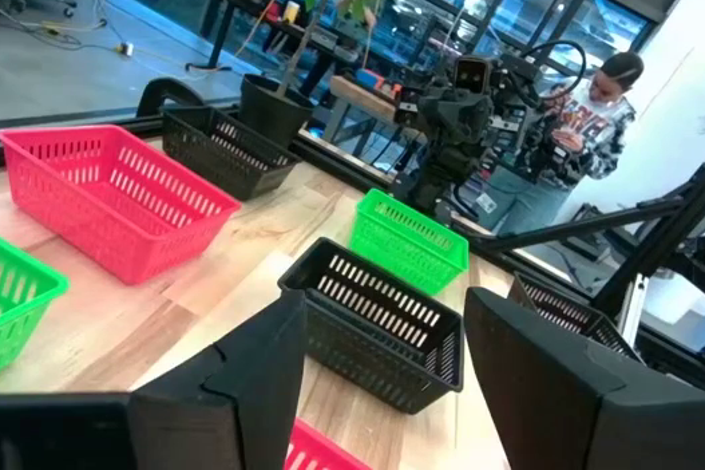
[request] For someone standing behind the camera and looking the same way, is the red basket at pixel column 122, row 173 to their left or right?
[reply] left
[request] For someone behind the camera facing the same way, is the red basket at pixel column 122, row 173 on their left-hand side?
[reply] yes
